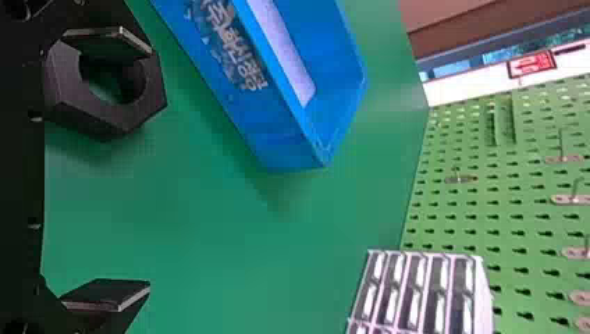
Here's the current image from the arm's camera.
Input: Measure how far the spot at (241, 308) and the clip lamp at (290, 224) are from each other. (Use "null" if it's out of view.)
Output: null
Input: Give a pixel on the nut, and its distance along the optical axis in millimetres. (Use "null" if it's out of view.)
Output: (105, 116), 230 mm
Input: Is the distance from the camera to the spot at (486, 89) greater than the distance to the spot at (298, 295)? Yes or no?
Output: yes
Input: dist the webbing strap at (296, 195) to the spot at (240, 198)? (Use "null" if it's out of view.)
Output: null
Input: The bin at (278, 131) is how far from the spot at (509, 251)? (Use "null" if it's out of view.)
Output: 637 mm
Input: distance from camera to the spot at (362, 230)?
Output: 673 mm
